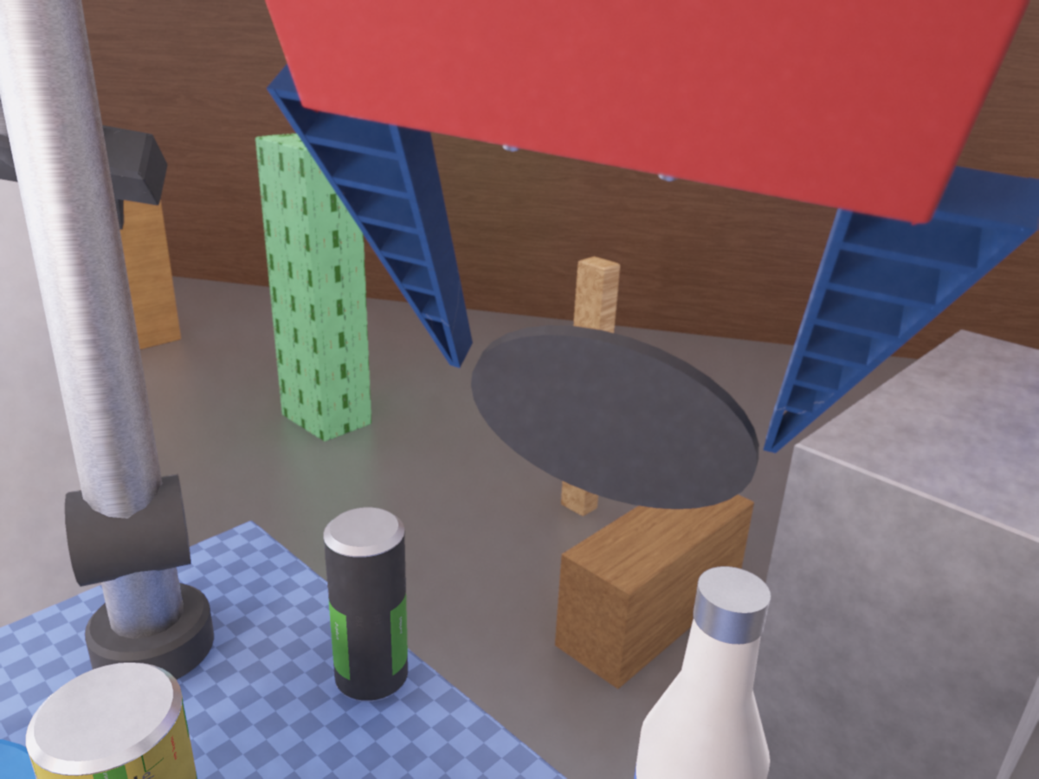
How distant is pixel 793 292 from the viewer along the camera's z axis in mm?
3507

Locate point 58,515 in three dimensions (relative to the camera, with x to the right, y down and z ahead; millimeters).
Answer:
(-520, 142, 924)

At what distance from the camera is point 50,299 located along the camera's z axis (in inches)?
19.38

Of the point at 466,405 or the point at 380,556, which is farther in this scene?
the point at 466,405

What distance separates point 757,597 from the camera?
344 millimetres

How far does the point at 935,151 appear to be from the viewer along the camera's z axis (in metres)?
0.135

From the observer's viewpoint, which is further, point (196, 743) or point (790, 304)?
point (790, 304)

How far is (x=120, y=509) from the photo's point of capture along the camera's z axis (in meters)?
0.539

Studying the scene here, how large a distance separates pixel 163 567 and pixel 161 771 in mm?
171

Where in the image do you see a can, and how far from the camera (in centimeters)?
(367, 602), 53.9 centimeters

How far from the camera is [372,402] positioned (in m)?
2.937

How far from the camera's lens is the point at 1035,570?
1.070 m

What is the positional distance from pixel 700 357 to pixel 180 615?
3.020 metres

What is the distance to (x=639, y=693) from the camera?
1744 mm

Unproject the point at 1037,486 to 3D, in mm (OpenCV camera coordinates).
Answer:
(745, 139, 1177)

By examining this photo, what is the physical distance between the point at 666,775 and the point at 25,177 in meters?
0.468

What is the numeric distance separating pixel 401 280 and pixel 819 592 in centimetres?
123.3

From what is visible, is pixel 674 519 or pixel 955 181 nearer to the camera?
pixel 955 181
